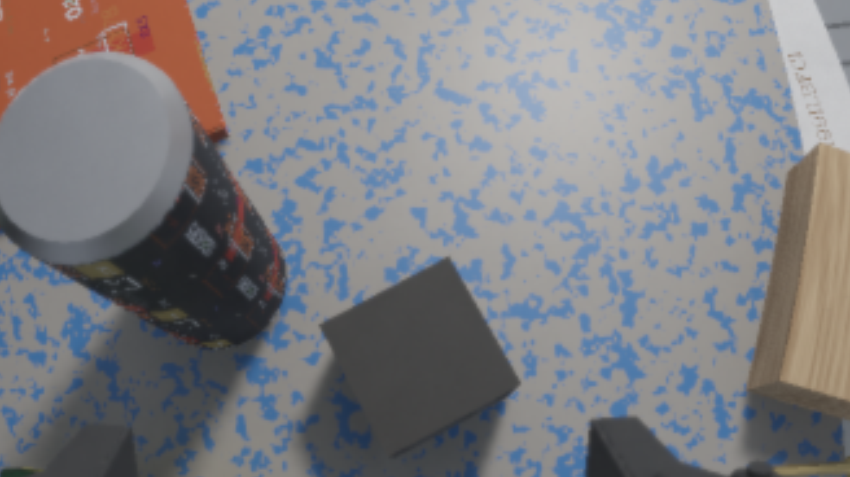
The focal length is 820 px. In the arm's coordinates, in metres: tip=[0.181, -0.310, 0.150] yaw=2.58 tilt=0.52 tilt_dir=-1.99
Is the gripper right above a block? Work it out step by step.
Block: pixel (840, 286)
Going straight down, the gripper lands at: (394, 462)
Offset right in the picture ≈ 0.159 m
Offset up in the picture ≈ 0.048 m
Picture right, in the arm's axes = (cos(yaw), sin(yaw)) = (cos(2.58), sin(2.58)) = (-0.846, 0.533)
Picture up, in the arm's axes = (-sin(yaw), cos(yaw)) = (-0.533, -0.846)
Move = offset right × picture right + offset up × picture up = 0.159 × (-0.846, 0.533) + 0.048 × (-0.533, -0.846) = (-0.160, 0.044) m
Target = tip + move = (0.181, -0.310) + (-0.160, 0.044) = (0.021, -0.266) m
Length of the move = √((-0.160)² + 0.044²) = 0.166 m
Lined up (within 0.02 m)? 0.166 ≥ 0.02, so no
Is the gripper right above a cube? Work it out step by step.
Cube: pixel (421, 359)
Going straight down, the gripper lands at: (394, 462)
Offset right in the picture ≈ 0.011 m
Offset up in the picture ≈ 0.031 m
Picture right, in the arm's axes = (cos(yaw), sin(yaw)) = (cos(2.58), sin(2.58)) = (-0.846, 0.533)
Picture up, in the arm's axes = (-sin(yaw), cos(yaw)) = (-0.533, -0.846)
Move = offset right × picture right + offset up × picture up = 0.011 × (-0.846, 0.533) + 0.031 × (-0.533, -0.846) = (-0.026, -0.020) m
Target = tip + move = (0.181, -0.310) + (-0.026, -0.020) = (0.155, -0.330) m
Length of the move = √((-0.026)² + (-0.020)²) = 0.033 m
Lined up (within 0.02 m)? 0.033 ≥ 0.02, so no
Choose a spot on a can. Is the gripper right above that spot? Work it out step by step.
Can: pixel (133, 200)
Going straight down, the gripper lands at: (394, 462)
Offset right in the picture ≈ -0.048 m
Offset up in the picture ≈ 0.055 m
Picture right, in the arm's axes = (cos(yaw), sin(yaw)) = (cos(2.58), sin(2.58)) = (-0.846, 0.533)
Picture up, in the arm's axes = (-sin(yaw), cos(yaw)) = (-0.533, -0.846)
Move = offset right × picture right + offset up × picture up = -0.048 × (-0.846, 0.533) + 0.055 × (-0.533, -0.846) = (0.011, -0.072) m
Target = tip + move = (0.181, -0.310) + (0.011, -0.072) = (0.192, -0.382) m
Length of the move = √(0.011² + (-0.072)²) = 0.073 m
Lined up (within 0.02 m)? 0.073 ≥ 0.02, so no
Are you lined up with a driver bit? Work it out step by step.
Driver bit: pixel (848, 465)
Going straight down, the gripper lands at: (394, 462)
Offset right in the picture ≈ 0.170 m
Offset up in the picture ≈ -0.015 m
Picture right, in the arm's axes = (cos(yaw), sin(yaw)) = (cos(2.58), sin(2.58)) = (-0.846, 0.533)
Picture up, in the arm's axes = (-sin(yaw), cos(yaw)) = (-0.533, -0.846)
Move = offset right × picture right + offset up × picture up = 0.170 × (-0.846, 0.533) + (-0.015) × (-0.533, -0.846) = (-0.136, 0.103) m
Target = tip + move = (0.181, -0.310) + (-0.136, 0.103) = (0.045, -0.207) m
Length of the move = √((-0.136)² + 0.103²) = 0.171 m
Lined up (within 0.02 m)? 0.171 ≥ 0.02, so no
